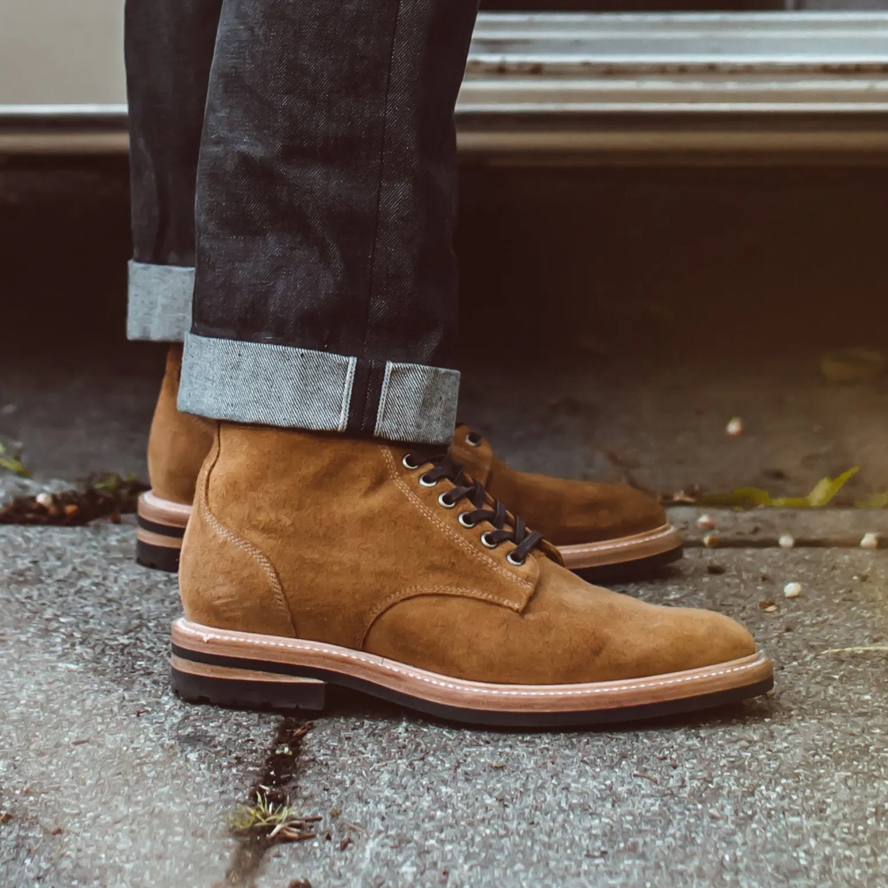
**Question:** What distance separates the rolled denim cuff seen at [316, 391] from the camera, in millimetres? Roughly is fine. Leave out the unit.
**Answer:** 881

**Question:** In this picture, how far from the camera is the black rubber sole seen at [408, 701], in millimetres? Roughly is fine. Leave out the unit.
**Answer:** 906

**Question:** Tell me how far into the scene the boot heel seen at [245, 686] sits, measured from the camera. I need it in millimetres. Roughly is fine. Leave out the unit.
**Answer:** 918

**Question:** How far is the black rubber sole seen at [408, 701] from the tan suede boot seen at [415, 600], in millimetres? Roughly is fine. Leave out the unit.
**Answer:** 52

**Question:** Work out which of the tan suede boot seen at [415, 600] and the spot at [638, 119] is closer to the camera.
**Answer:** tan suede boot seen at [415, 600]

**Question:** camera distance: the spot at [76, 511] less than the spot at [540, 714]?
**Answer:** Nope

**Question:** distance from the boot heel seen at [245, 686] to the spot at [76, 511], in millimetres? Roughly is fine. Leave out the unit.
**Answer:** 356

